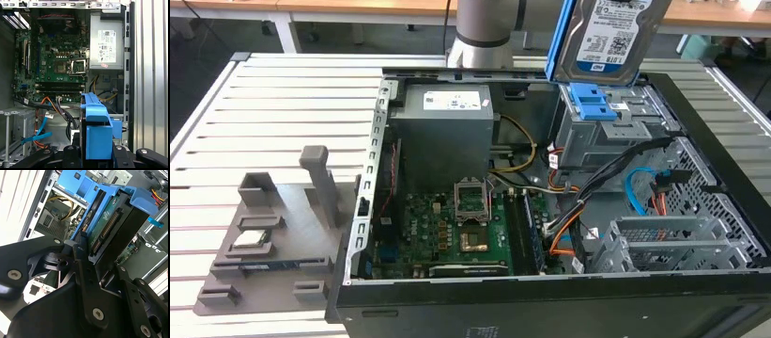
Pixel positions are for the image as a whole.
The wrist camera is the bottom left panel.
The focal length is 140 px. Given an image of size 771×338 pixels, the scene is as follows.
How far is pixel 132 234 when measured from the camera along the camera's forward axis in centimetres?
11.2

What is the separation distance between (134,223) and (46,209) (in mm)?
238

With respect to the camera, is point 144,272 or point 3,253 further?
point 144,272

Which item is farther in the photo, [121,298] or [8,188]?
[8,188]

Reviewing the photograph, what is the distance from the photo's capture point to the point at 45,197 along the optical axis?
277 mm

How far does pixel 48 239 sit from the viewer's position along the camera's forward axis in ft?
0.347

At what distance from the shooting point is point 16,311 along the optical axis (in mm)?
62

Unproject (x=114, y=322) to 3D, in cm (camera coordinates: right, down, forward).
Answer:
(1.5, 3.5, 7.1)

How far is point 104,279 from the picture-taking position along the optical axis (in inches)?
5.28

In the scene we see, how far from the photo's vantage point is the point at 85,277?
8.4 cm

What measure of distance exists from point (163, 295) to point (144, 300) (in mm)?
998

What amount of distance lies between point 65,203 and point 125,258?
0.295 m

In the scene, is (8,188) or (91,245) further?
(8,188)

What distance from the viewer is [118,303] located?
8.5 cm

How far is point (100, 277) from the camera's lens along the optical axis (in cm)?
13.5

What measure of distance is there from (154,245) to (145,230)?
4.3cm

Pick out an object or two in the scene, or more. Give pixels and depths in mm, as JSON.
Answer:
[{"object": "black linkage", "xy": [88, 285], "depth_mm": 78}]

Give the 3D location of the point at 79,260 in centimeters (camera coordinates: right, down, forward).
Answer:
(-0.3, 0.4, 9.9)
